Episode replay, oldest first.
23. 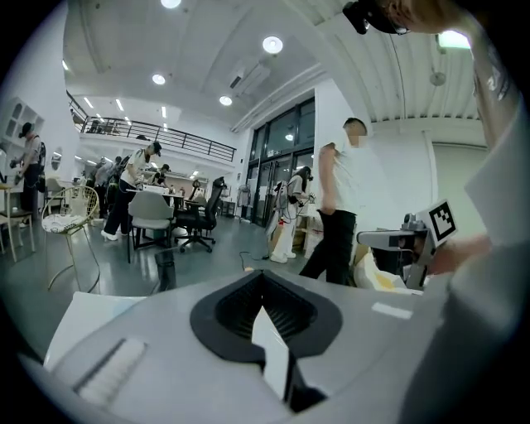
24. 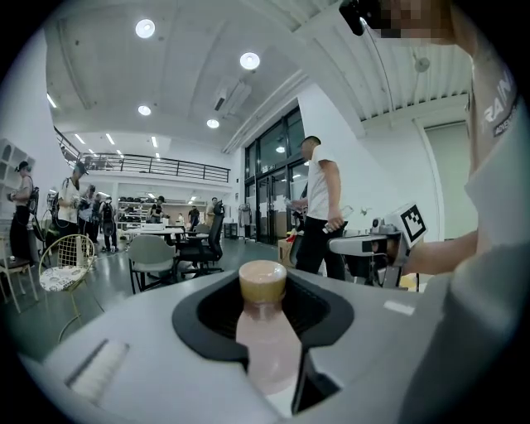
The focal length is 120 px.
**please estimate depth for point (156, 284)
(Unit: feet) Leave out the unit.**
4.0

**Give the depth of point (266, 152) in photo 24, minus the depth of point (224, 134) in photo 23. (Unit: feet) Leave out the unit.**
-3.1

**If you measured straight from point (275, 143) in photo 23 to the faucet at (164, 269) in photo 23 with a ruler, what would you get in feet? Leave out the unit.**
16.9

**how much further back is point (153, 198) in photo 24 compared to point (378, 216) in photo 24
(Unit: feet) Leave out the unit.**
8.7

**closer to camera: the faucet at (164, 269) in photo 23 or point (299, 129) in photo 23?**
faucet at (164, 269) in photo 23

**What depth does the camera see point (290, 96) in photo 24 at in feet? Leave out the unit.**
10.5

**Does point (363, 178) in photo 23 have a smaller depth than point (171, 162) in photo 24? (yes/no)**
Yes

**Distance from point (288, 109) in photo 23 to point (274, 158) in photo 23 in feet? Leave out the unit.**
7.0

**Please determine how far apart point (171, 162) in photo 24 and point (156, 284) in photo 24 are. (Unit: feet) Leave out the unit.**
17.5

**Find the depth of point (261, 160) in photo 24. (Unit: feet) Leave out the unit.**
16.5

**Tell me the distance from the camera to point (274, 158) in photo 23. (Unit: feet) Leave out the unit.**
14.1

